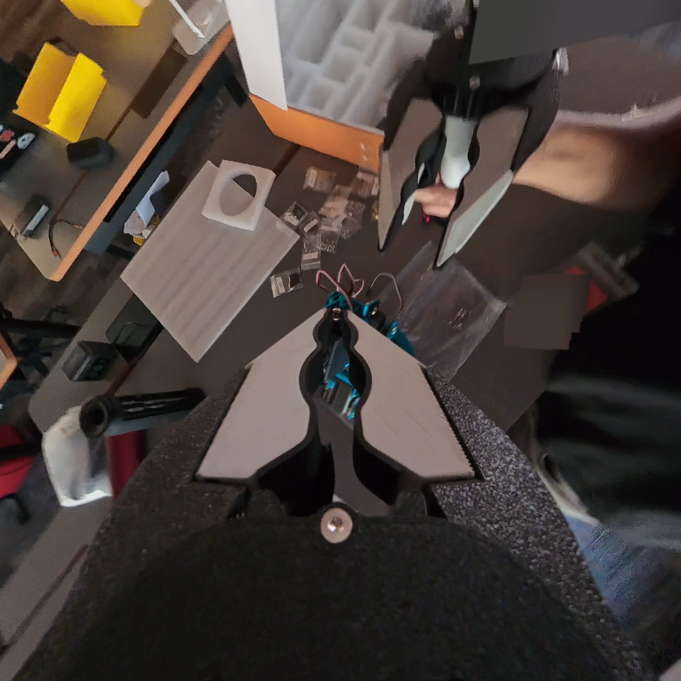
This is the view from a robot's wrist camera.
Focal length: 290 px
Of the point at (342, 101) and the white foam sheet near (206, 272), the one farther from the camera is the white foam sheet near (206, 272).
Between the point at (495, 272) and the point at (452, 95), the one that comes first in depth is the point at (452, 95).
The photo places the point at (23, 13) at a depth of 2748 millimeters.
